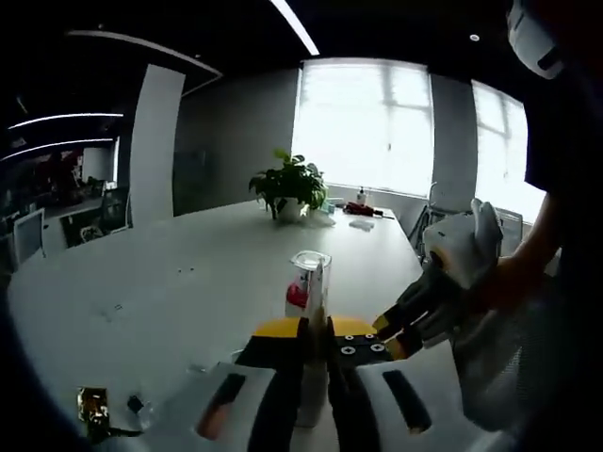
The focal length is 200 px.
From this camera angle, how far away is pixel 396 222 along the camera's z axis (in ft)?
3.945

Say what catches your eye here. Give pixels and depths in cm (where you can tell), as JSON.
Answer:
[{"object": "potted plant", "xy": [287, 185], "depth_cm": 90.6}, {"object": "bottle", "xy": [308, 282]}, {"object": "gold wrapper", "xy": [91, 403]}, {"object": "tube", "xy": [314, 363]}]

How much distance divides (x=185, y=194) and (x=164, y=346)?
340.9cm

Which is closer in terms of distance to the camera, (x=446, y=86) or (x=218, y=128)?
(x=446, y=86)

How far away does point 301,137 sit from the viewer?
239.3 centimetres

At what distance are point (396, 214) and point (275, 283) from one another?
2.066 meters

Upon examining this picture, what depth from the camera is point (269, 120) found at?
2.400 meters

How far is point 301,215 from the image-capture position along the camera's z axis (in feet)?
3.353

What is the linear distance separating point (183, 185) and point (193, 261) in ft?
10.319

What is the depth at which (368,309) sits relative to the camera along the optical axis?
1.174 ft

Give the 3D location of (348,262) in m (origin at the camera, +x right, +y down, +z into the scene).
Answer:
(0.129, 0.109, 0.581)

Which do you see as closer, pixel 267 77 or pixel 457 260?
pixel 457 260

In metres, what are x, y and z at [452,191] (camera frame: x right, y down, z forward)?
(1.749, -0.408, 1.854)

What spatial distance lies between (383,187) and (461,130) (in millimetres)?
1326

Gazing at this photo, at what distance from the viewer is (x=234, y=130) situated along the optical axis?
101.05 inches

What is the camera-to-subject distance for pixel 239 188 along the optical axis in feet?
8.965

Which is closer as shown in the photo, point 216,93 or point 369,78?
point 369,78

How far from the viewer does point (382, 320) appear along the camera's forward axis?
0.647ft
